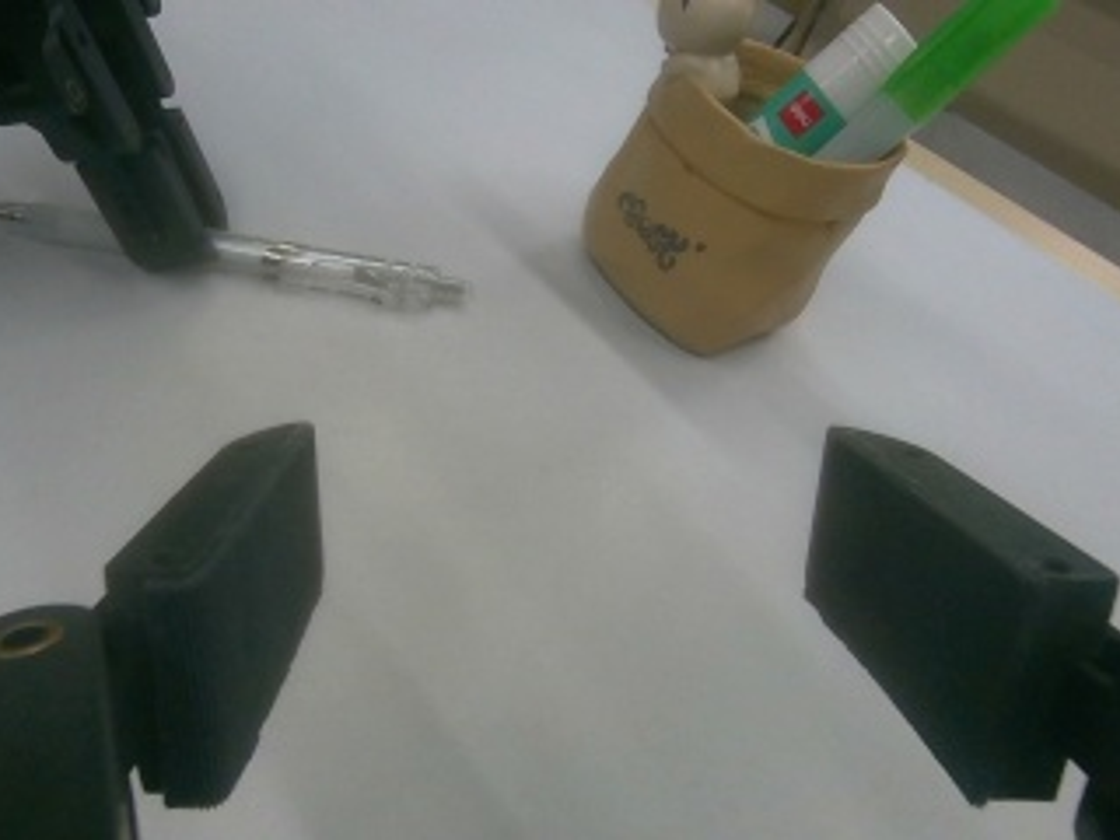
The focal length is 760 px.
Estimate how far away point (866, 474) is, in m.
0.09
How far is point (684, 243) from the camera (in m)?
0.24
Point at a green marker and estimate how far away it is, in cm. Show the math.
Position in the image: (932, 89)
Edge pixels: (914, 53), (951, 95)
Size in pixels = √((951 - 914)² + (95 - 53)²) = 56 px
Actual size ≈ 1.5 cm
Depth = focal length · actual size / size in pixels = 760 · 1.5 / 56 = 20.4 cm
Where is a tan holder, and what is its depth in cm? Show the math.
Position in the image: (722, 218)
Edge pixels: (622, 148), (821, 265)
Size in pixels = √((821 - 622)² + (265 - 148)²) = 231 px
Actual size ≈ 7.4 cm
Depth = focal length · actual size / size in pixels = 760 · 7.4 / 231 = 24.3 cm
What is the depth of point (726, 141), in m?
0.21
